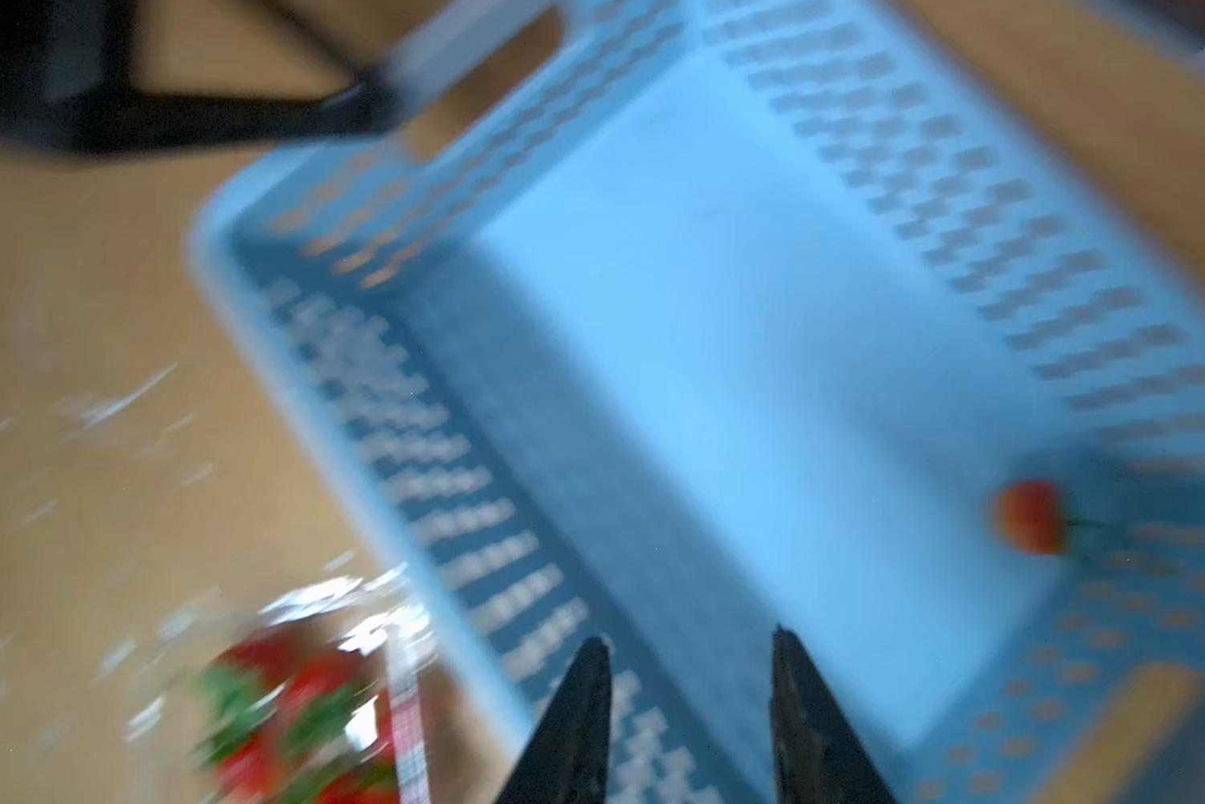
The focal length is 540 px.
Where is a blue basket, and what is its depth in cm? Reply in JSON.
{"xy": [669, 359], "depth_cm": 23.9}
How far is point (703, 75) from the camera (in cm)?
26.7
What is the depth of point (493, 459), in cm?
22.4
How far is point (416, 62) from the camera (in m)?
0.17
